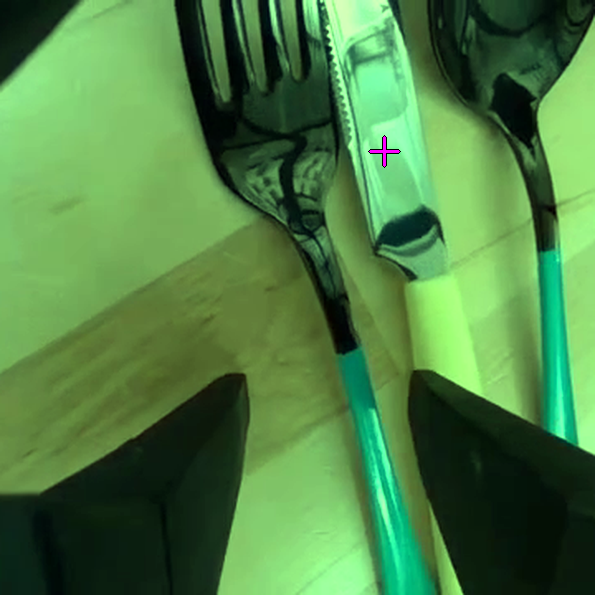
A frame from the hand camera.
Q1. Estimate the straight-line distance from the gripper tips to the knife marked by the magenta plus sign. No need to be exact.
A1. Close to 2 inches.

